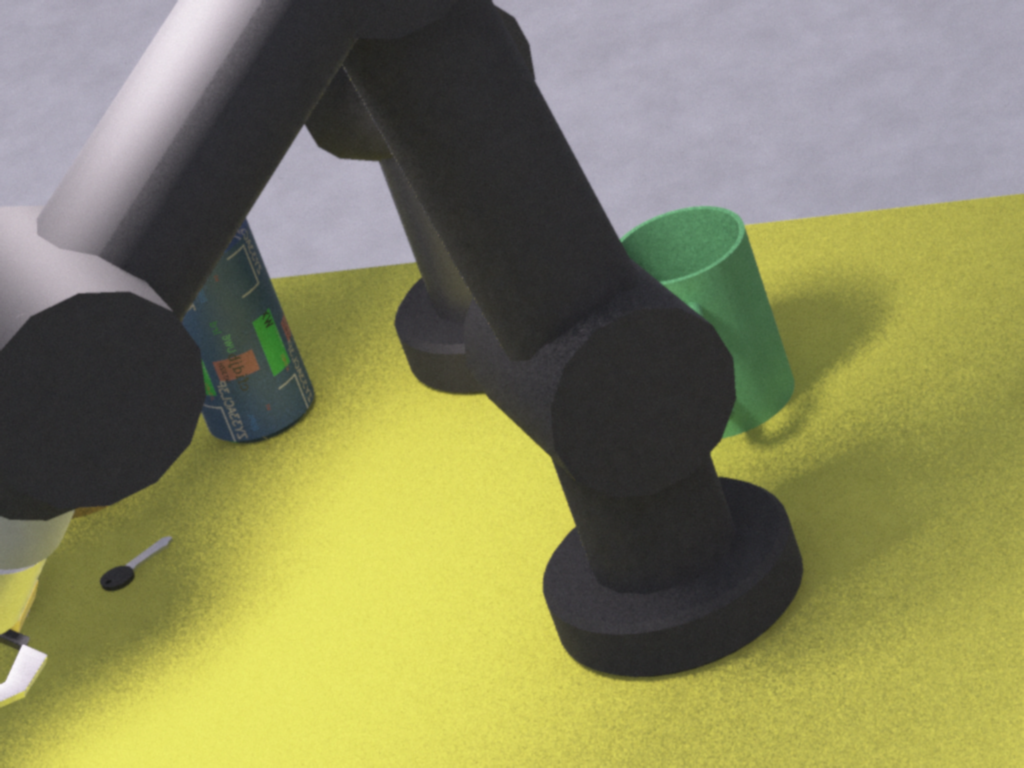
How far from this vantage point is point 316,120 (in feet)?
7.590

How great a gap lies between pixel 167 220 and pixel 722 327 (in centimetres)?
50.2

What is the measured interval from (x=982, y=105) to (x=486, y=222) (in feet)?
6.180

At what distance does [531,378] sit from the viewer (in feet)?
6.568

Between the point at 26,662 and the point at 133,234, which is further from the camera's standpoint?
the point at 26,662

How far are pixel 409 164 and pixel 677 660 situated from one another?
0.300m

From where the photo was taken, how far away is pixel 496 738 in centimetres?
207.2

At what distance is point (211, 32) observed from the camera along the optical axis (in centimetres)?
182.1

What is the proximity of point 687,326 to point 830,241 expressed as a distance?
1.337ft

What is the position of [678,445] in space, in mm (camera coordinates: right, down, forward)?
(82, 30, 2019)

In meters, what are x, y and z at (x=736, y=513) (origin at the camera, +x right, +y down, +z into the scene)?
(0.116, 0.067, 2.112)

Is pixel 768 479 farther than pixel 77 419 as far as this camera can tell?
Yes

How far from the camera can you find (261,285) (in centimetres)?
235.6

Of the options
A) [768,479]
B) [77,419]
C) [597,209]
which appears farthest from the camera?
[768,479]

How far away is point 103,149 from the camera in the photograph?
180.1 cm

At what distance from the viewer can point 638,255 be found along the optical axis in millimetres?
2257

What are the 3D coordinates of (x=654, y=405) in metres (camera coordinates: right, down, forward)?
(0.070, 0.011, 2.005)

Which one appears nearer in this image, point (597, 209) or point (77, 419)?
point (77, 419)

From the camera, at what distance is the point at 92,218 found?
1778 millimetres

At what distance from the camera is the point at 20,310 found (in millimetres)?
1727

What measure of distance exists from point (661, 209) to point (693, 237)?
1.536 m

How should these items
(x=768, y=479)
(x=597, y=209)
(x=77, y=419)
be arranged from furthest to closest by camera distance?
(x=768, y=479), (x=597, y=209), (x=77, y=419)

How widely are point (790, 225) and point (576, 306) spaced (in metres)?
0.455
